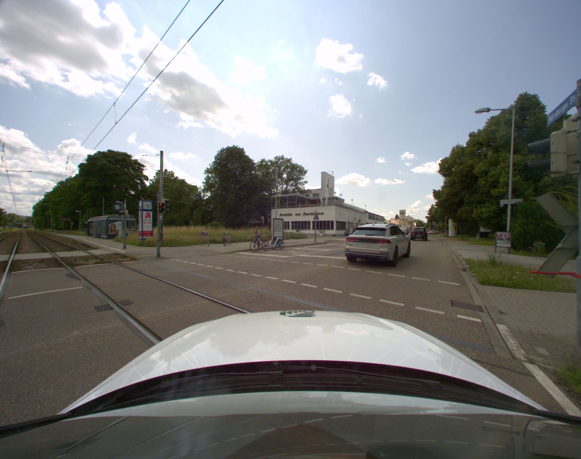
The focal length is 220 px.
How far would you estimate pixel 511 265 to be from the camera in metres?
7.27

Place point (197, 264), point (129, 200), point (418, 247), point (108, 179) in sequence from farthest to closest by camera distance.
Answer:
point (129, 200) → point (108, 179) → point (418, 247) → point (197, 264)

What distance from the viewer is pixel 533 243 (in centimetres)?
1151

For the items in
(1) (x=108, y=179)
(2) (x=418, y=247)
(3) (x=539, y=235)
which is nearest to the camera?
(3) (x=539, y=235)

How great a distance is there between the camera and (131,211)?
52.1m

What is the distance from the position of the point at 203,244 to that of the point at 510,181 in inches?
1160

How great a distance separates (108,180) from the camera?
47.3 metres

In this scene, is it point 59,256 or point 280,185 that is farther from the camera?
point 280,185

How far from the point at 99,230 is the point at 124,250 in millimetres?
17890

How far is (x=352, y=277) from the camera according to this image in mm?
6791

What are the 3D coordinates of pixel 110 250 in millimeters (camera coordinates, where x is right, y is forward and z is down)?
(-12687, 15009, 1520)

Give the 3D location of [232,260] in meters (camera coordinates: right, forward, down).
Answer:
(-3.05, 10.63, 1.55)

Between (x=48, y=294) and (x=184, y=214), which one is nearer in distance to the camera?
(x=48, y=294)

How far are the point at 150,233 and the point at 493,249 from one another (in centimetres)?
2238

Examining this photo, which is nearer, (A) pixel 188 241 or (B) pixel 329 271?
(B) pixel 329 271

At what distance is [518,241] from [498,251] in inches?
262

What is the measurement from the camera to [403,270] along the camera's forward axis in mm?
7914

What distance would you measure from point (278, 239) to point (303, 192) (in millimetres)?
43067

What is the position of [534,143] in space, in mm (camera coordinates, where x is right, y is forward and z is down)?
(3567, 3238, -1249)

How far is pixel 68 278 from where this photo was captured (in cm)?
687

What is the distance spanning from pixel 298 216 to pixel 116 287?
33.8m

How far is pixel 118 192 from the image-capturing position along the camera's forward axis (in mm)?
48717

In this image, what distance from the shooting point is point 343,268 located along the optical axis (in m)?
8.05
